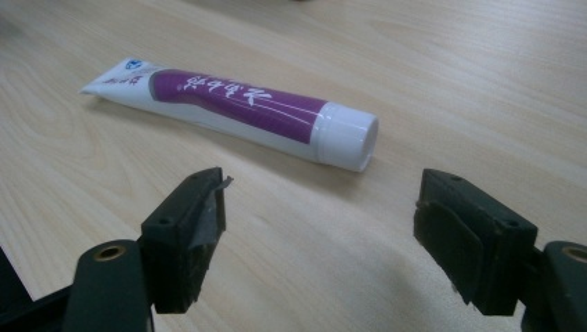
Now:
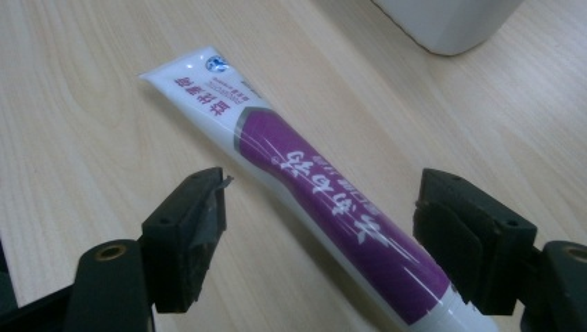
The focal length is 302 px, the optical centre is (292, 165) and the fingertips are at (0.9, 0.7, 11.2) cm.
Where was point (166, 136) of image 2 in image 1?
[111, 126]
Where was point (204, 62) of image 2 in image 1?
[124, 66]
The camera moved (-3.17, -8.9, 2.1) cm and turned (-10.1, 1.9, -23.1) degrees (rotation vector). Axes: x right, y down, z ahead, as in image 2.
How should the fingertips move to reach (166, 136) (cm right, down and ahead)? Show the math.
Match in image 1: (111, 126)
Lens distortion: small
Corrected for the turn = (111, 126) rotated by (10.1, -1.9, 23.1) degrees = (129, -7)
Shift in y = -7 − 136 = -143 px
Pixels from centre = -7 − 165 = -172 px
Depth = (focal length × move down − pixels from centre × move ahead) / shift = (302 × (-8.9) − (-172) × 2.1) / (-143) = (-2687.8 − (-361.2)) / (-143) = -2326.6 / (-143) = 16.3 cm
Right of the camera = (x − centre x) × depth / focal length = (166 − 292) × 16.3 / 302 = -6.8 cm
Down from the camera = (y − centre y) × depth / focal length = (136 − 165) × 16.3 / 302 = -1.6 cm
Offset = (right, down, depth) − fingertips = (-6.8, -1.6, 16.3) − (0.9, 0.7, 11.2) = (-7.7, -2.3, 5.1) cm
If I closed now, would that point be between the fingertips? no
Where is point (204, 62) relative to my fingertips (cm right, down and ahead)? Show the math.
Match in image 1: (124, 66)
Lens distortion: small
Corrected for the turn = (124, 66) rotated by (10.1, -1.9, 23.1) degrees = (164, -68)
Shift in y = -68 − 62 = -130 px
Pixels from centre = -68 − 165 = -233 px
Depth = (focal length × move down − pixels from centre × move ahead) / shift = (302 × (-8.9) − (-233) × 2.1) / (-130) = (-2687.8 − (-489.3)) / (-130) = -2198.5 / (-130) = 16.9 cm
Right of the camera = (x − centre x) × depth / focal length = (204 − 292) × 16.9 / 302 = -4.9 cm
Down from the camera = (y − centre y) × depth / focal length = (62 − 165) × 16.9 / 302 = -5.8 cm
Offset = (right, down, depth) − fingertips = (-4.9, -5.8, 16.9) − (0.9, 0.7, 11.2) = (-5.8, -6.5, 5.7) cm
If I closed now, would that point be between the fingertips? no
